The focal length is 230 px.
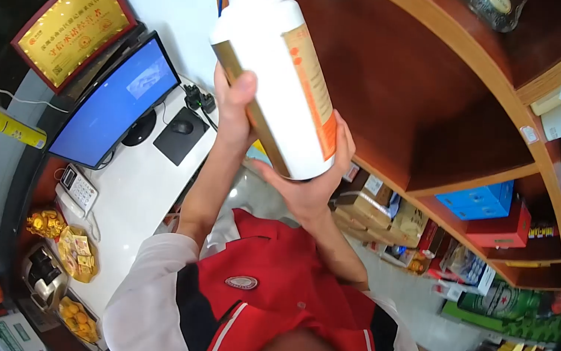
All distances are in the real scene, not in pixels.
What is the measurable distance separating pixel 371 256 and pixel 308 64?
1.731 meters

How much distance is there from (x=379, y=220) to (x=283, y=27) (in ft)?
3.203

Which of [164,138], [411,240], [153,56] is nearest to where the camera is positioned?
[153,56]

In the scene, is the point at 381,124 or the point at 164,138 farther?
the point at 164,138

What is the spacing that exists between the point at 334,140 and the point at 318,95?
0.060 meters

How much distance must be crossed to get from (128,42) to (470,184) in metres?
1.229

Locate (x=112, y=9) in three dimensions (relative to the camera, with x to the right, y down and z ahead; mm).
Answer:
(-535, -505, 425)

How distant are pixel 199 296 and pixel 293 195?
0.175 m

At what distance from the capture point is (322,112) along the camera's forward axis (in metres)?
0.218

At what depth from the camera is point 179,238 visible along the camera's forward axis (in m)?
0.308

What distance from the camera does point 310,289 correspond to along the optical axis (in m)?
0.312

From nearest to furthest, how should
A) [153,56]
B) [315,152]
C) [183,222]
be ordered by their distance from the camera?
[315,152] < [183,222] < [153,56]

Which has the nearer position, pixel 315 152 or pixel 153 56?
pixel 315 152

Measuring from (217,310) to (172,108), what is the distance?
808 millimetres

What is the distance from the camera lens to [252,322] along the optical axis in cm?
19.5

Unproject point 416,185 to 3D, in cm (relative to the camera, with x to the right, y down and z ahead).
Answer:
(42.3, 4.2, 62.4)

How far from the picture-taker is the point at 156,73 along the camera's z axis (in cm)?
61.0

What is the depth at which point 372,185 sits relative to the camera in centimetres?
95.8

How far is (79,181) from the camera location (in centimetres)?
66.4

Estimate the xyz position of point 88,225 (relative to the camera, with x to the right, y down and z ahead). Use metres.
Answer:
(-0.773, 0.237, 0.670)

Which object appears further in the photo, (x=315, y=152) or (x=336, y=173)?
(x=336, y=173)

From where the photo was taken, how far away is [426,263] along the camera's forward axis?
4.578 ft

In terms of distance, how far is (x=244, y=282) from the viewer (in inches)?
11.53
